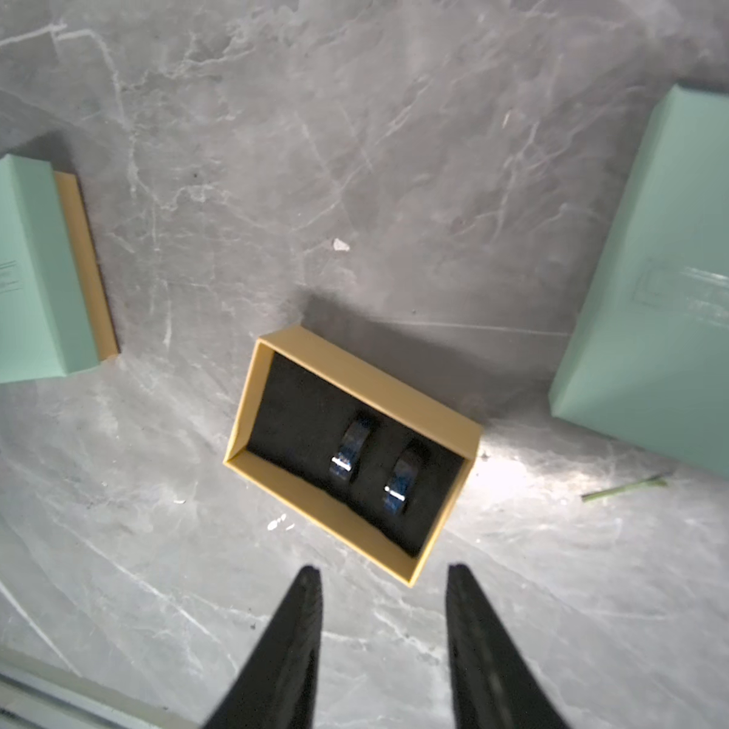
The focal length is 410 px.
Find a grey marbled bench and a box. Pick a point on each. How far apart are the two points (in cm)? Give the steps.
Grey marbled bench: pixel (402, 157), depth ≈ 13.0 cm
Box: pixel (386, 387), depth ≈ 13.7 cm
Difference in the image plane ≈ 6.8 cm
Depth difference = 13.7 - 13.0 = 0.7 cm
Distance = sqrt(difference in the image plane^2 + depth difference^2) = sqrt(6.8^2 + 0.7^2) = 6.8 cm
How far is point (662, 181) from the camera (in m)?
0.10
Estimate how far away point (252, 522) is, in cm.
18.2
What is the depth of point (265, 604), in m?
0.19
